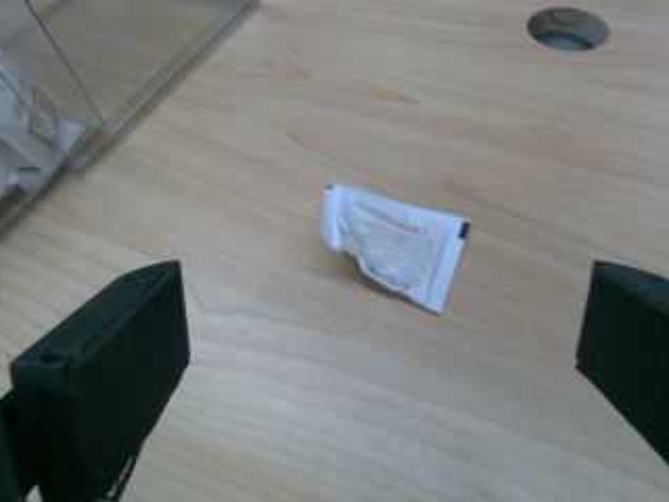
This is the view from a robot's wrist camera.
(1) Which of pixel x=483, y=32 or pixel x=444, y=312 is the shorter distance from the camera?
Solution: pixel x=444, y=312
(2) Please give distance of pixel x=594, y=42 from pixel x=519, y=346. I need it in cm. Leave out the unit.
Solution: 22.0
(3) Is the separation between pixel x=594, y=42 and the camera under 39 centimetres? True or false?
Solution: True.
